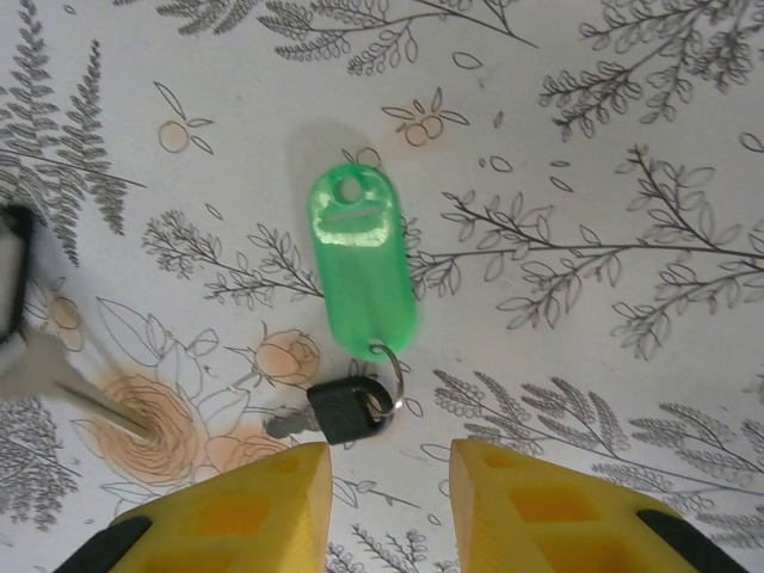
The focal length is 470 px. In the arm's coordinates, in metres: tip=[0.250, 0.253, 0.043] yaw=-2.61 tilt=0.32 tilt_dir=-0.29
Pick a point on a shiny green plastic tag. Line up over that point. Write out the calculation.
Shiny green plastic tag: at (359, 244)
Going straight down, the gripper lands at: (415, 397)
Gap right in the image: about -0.013 m
Gap up in the image: about 0.041 m
Image right, in the arm's axes = (cos(yaw), sin(yaw)) = (cos(-2.61), sin(-2.61)) = (-0.862, -0.507)
Image up, in the arm's axes = (-sin(yaw), cos(yaw)) = (0.507, -0.862)
Move = gap right * image right + gap up * image up = -0.013 * (-0.862, -0.507) + 0.041 * (0.507, -0.862) = (0.032, -0.029) m
Target = tip + move = (0.250, 0.253) + (0.032, -0.029) = (0.282, 0.224) m
Distance to move = sqrt(0.032^2 + (-0.029)^2) = 0.043 m
Lined up already (within 0.02 m)? 0.043 >= 0.02, so no
